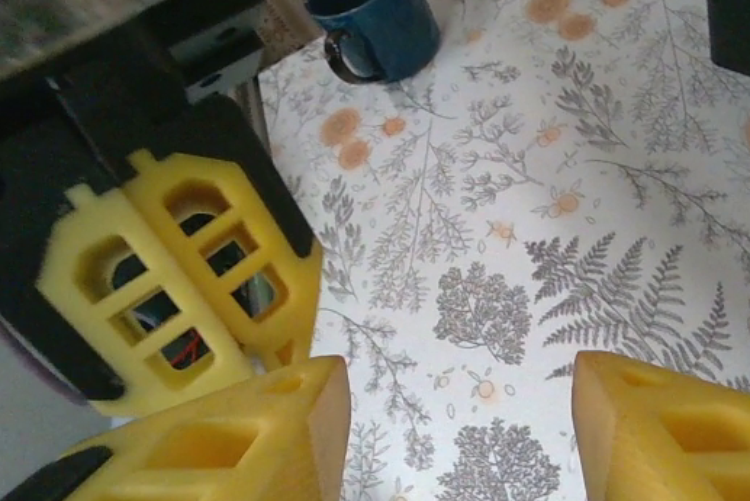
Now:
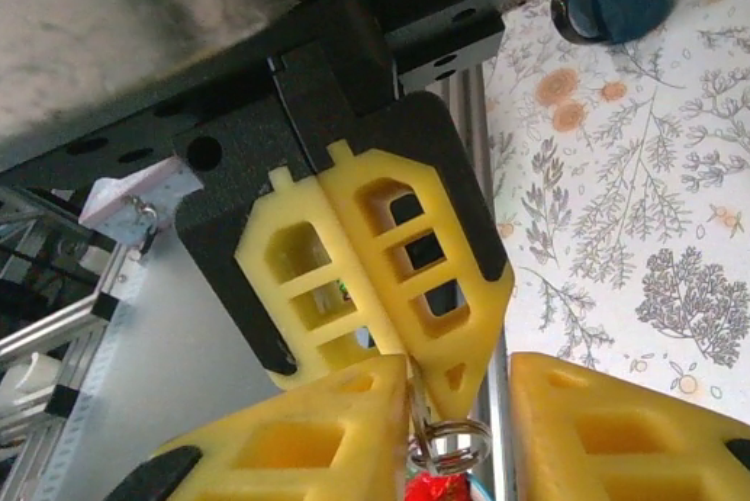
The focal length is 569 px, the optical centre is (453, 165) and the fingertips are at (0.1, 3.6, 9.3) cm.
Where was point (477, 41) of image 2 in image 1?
[240, 59]
